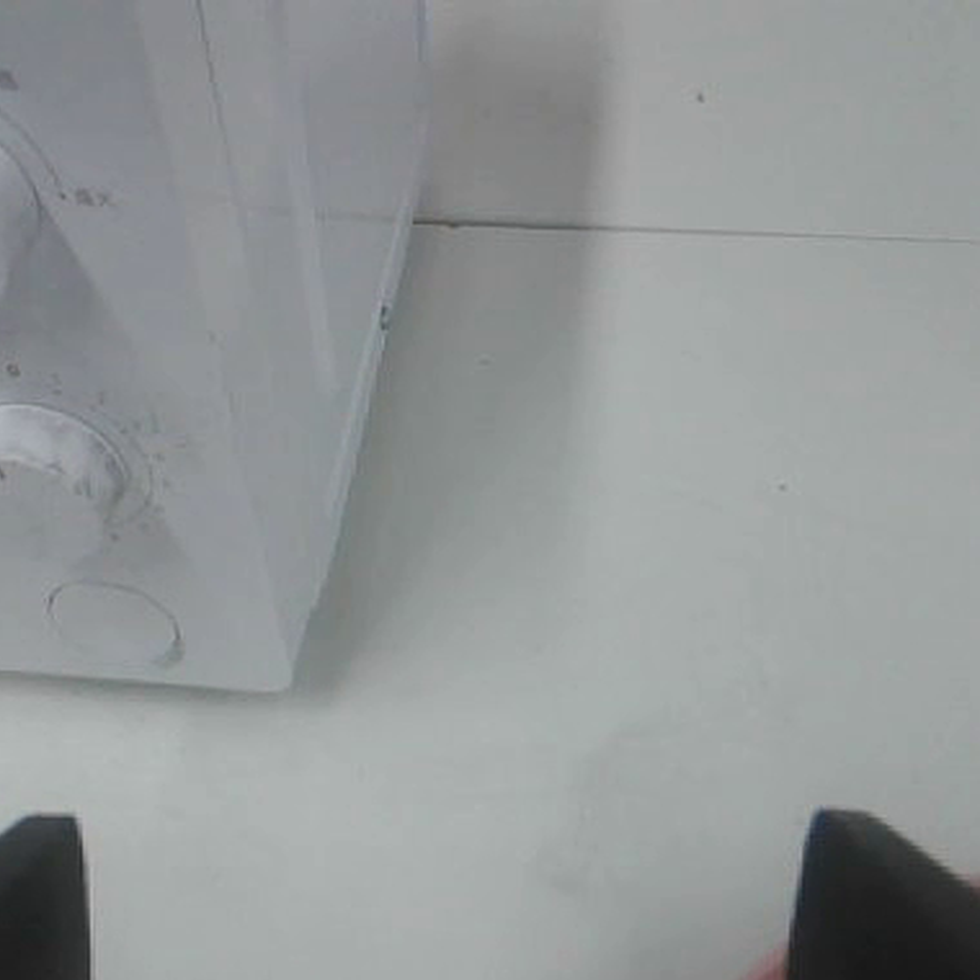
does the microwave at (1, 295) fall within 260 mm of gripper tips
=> yes
